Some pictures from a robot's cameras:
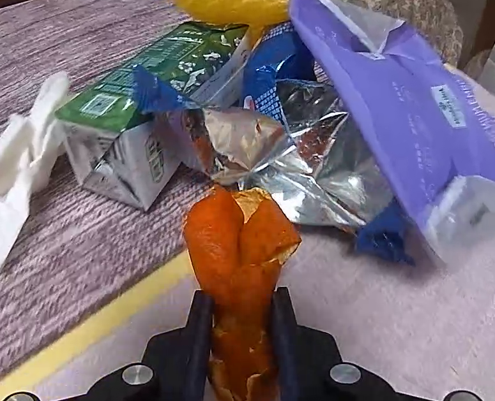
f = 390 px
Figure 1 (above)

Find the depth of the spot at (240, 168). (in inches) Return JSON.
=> {"value_in": 6.6}
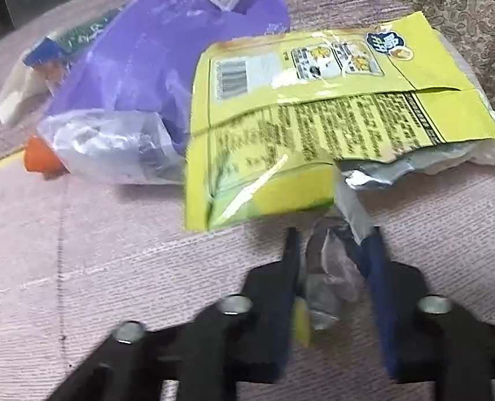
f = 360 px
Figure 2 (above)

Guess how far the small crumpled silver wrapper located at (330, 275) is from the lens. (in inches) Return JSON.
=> {"value_in": 4.3}
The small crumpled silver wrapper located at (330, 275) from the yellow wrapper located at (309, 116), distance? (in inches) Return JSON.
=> {"value_in": 2.3}
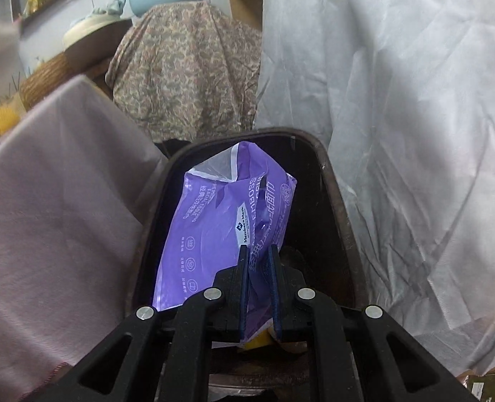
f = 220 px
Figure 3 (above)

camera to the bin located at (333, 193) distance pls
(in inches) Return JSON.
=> {"value_in": 8.2}
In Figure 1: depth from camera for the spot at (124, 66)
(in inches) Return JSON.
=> {"value_in": 7.0}
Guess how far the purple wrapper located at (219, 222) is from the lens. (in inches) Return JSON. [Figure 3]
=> {"value_in": 5.4}
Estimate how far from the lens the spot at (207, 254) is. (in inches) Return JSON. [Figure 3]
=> {"value_in": 4.9}
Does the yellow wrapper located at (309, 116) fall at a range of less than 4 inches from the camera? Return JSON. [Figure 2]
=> {"value": false}
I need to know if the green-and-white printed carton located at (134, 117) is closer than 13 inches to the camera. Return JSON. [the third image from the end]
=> {"value": true}
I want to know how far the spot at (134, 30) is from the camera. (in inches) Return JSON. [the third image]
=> {"value_in": 18.9}
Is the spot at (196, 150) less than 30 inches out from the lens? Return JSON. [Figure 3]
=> {"value": true}
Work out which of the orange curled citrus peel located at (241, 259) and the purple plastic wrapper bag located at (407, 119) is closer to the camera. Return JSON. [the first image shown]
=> {"value": "orange curled citrus peel"}
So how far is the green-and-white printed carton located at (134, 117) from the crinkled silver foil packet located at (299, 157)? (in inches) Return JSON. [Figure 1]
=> {"value_in": 2.9}
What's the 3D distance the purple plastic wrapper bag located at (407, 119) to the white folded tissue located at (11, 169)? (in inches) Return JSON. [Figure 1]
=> {"value_in": 6.8}
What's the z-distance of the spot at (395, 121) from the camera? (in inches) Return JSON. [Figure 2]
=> {"value_in": 4.8}
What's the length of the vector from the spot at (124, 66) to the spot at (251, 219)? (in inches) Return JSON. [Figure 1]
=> {"value_in": 4.1}
